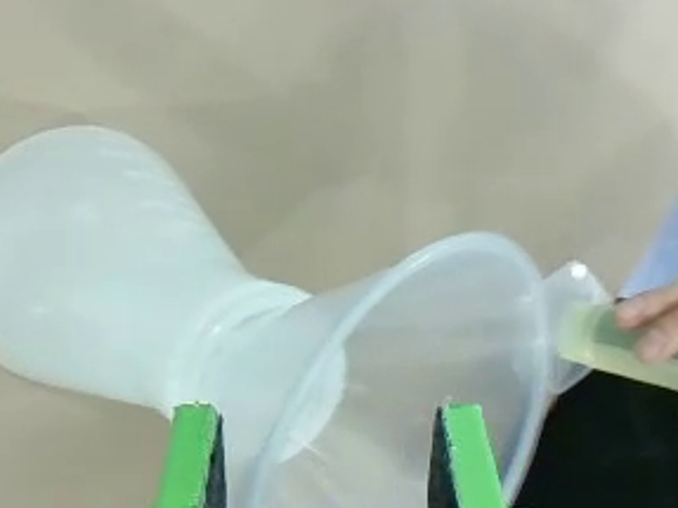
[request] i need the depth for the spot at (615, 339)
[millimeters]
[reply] approximately 385 millimeters
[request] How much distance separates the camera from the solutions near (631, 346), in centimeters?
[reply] approximately 37.2 centimeters
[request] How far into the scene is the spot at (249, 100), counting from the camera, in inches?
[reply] approximately 14.7 inches
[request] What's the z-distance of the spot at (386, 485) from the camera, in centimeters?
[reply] approximately 20.1 centimeters
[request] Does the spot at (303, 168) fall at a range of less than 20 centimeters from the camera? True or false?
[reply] false
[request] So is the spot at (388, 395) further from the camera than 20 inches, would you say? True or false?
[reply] false
